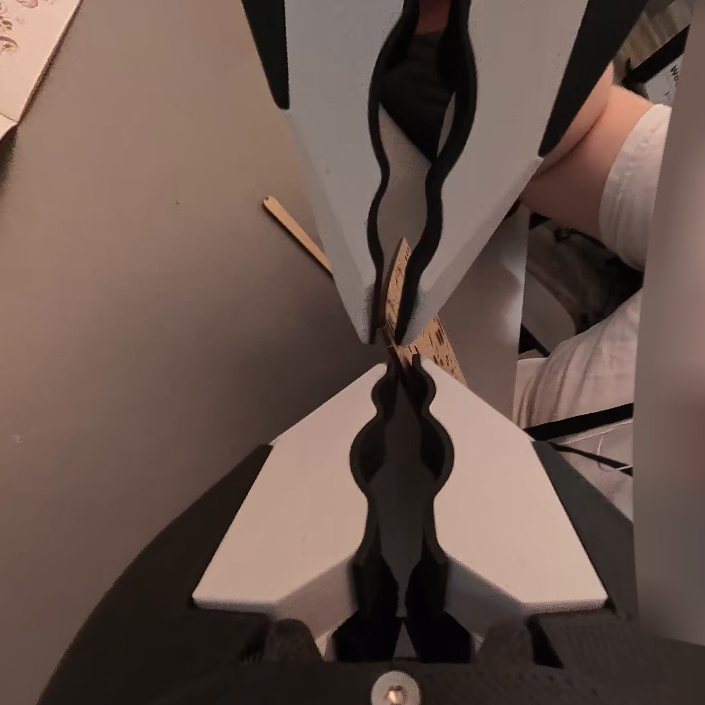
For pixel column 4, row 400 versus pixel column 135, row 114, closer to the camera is pixel column 4, row 400.
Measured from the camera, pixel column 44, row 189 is 8.4 in away.
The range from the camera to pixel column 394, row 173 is 13.3 in.
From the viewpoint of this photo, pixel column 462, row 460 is 3.4 in away.
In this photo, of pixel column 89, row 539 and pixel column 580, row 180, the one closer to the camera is pixel column 89, row 539.
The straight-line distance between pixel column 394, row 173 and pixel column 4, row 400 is 10.8 in.
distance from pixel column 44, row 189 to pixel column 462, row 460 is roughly 8.6 in
